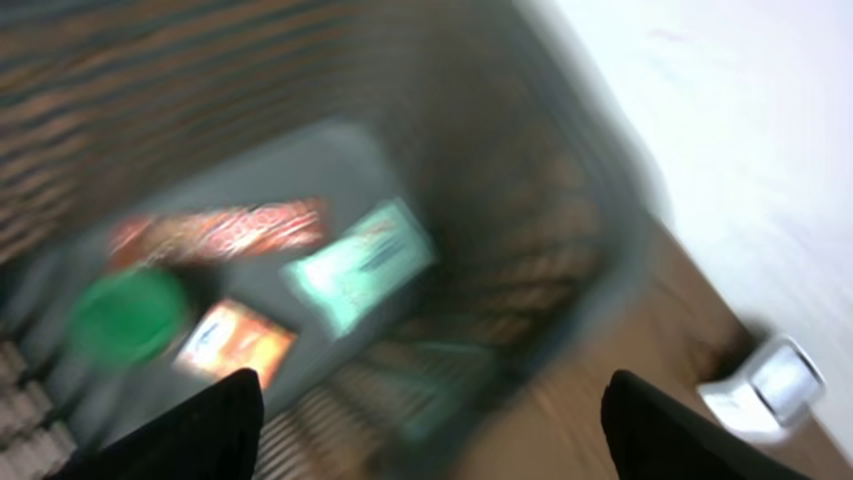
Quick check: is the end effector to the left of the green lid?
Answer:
nope
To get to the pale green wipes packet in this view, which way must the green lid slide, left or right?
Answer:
right
